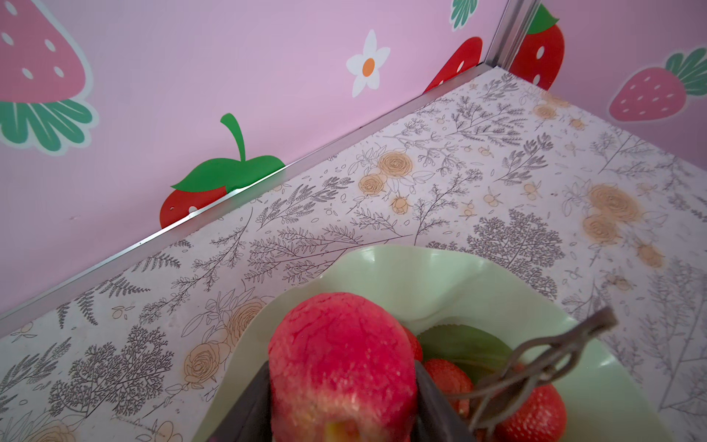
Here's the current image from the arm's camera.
Check whether the width of the big red strawberry seen at (536, 65) is under 10 cm.
A. Yes
B. No
Answer:
A.
